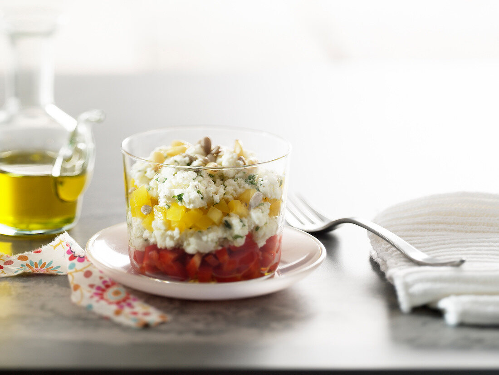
the fork handle range from camera:
49.9 cm
foreground pick, the white saucer vs the metal fork:
the white saucer
the clear glass cup at column 205, row 203 z distance from camera:
45.8 cm
viewer distance to pixel column 0, row 167:
55.7 cm
